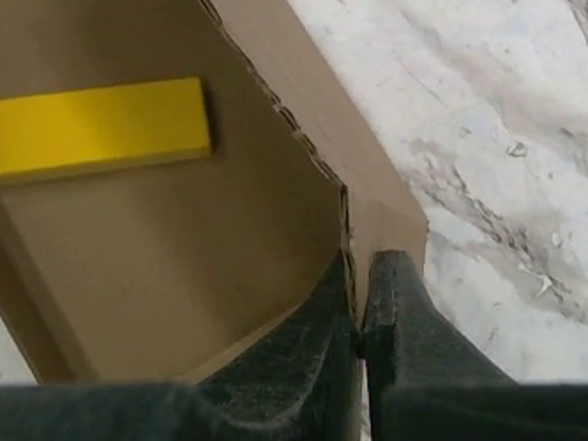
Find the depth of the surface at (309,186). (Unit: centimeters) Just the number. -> 27.8
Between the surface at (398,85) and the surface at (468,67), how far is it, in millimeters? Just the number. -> 34
